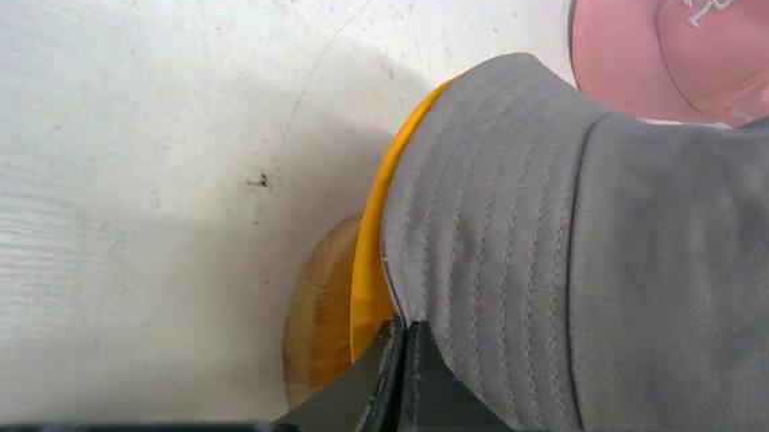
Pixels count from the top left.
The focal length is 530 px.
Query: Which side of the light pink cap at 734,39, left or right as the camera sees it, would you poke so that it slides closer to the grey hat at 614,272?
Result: Right
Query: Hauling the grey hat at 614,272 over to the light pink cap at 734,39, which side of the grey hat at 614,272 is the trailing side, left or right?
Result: Left
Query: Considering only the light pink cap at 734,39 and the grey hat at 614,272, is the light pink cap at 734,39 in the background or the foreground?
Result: The background
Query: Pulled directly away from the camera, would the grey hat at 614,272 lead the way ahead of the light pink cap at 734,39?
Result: No
